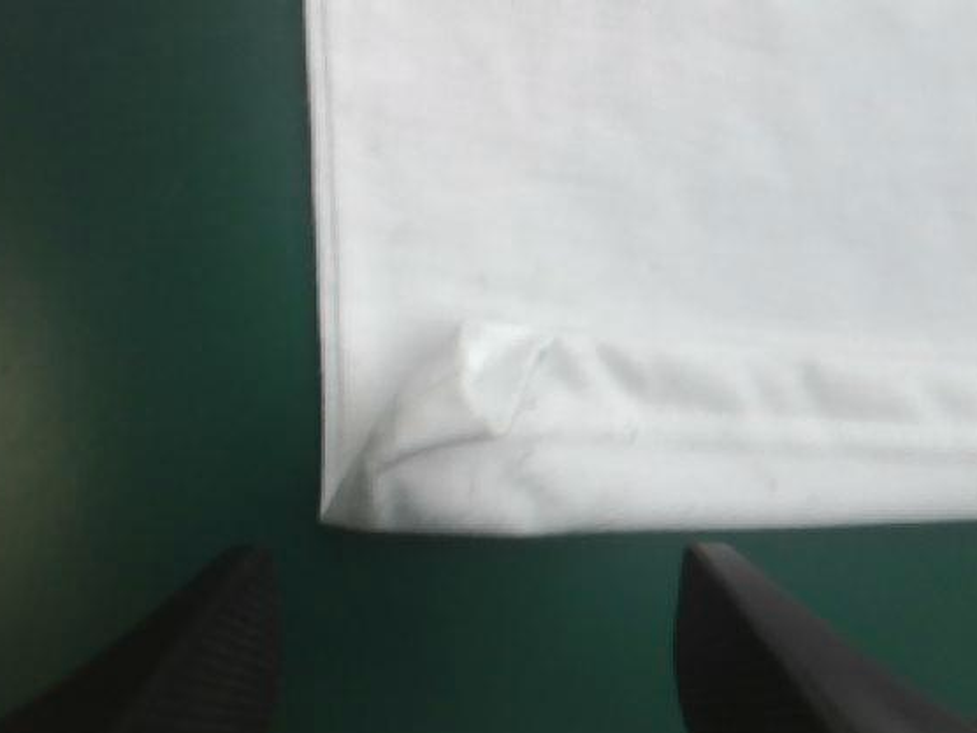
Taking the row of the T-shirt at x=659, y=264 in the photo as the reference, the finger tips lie below it.
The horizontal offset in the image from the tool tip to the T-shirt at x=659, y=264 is 3.5cm to the right.
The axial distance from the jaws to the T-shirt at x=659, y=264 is 6.4cm.
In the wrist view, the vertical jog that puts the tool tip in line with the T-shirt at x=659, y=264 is 3.3cm up.
